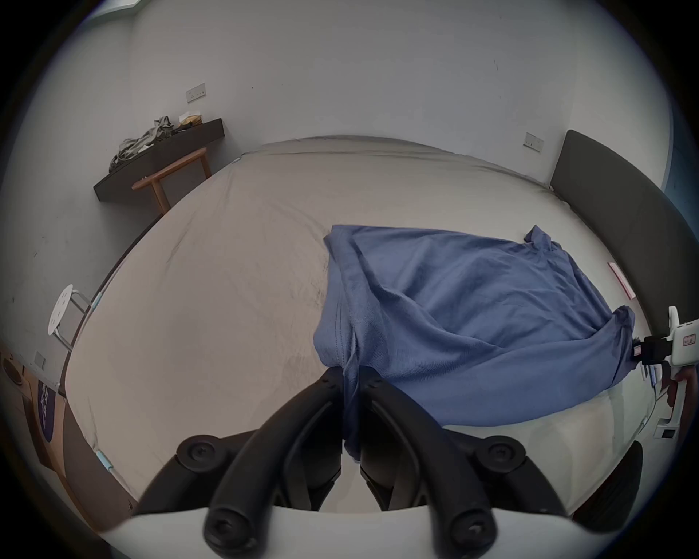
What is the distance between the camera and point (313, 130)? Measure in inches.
38.8 in
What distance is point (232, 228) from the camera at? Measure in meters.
0.411 m
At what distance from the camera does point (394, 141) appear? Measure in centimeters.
95.8 cm
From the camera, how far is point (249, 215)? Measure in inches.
17.5 in
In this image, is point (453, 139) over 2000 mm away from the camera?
no
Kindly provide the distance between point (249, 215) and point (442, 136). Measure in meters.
1.131 m
